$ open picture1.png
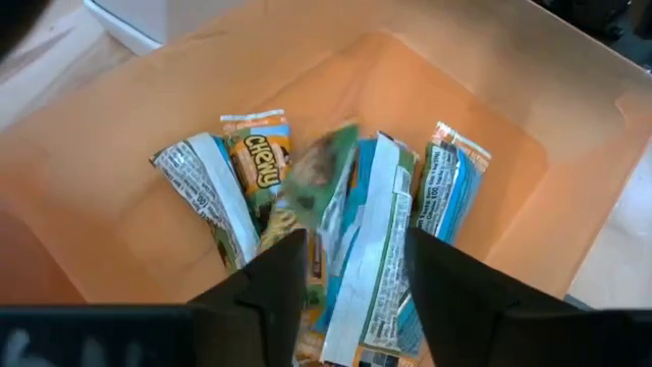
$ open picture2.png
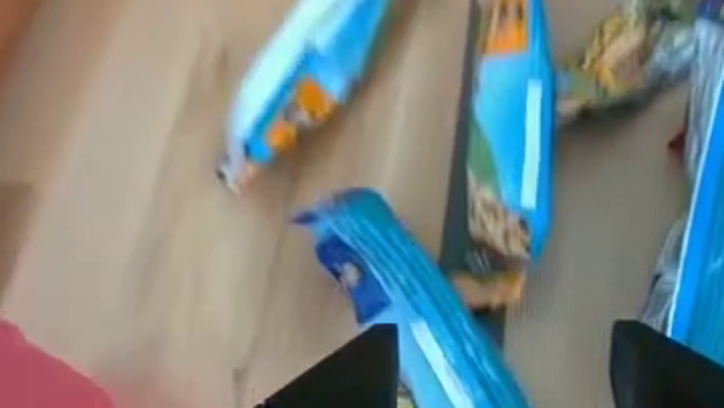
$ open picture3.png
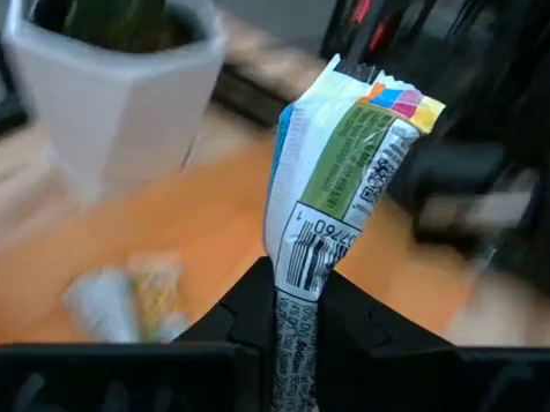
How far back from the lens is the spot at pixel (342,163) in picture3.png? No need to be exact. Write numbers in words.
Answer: Eighty millimetres
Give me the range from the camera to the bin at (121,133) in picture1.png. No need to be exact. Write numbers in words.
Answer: One hundred sixty-one millimetres
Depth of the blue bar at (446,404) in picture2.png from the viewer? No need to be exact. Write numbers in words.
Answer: One hundred eighty-one millimetres
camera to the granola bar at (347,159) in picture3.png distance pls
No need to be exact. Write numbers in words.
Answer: Eighty millimetres
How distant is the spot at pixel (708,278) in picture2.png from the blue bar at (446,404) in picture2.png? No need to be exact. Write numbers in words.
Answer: Eighty-four millimetres
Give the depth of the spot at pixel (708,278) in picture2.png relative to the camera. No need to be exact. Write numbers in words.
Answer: One hundred seventy-seven millimetres
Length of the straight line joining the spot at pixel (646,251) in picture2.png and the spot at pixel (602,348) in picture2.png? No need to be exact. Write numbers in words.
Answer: Thirty-seven millimetres
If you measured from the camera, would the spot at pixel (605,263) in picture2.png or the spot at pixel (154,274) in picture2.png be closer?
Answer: The spot at pixel (605,263) in picture2.png
